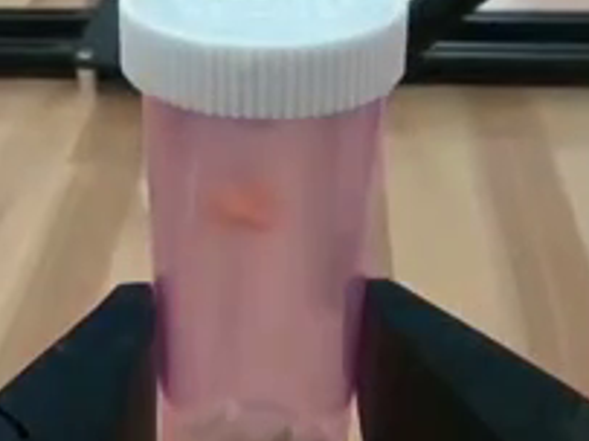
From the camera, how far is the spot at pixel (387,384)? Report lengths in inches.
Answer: 3.7 inches.
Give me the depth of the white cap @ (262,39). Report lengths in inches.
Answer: Looks like 3.2 inches.
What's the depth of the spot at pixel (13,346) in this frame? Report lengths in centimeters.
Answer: Roughly 39.8 centimeters from the viewpoint.
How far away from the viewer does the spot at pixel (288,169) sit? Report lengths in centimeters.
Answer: Its depth is about 8.7 centimeters.
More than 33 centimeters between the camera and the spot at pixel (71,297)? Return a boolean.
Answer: True
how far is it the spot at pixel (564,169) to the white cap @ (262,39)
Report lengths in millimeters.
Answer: Roughly 472 millimeters.
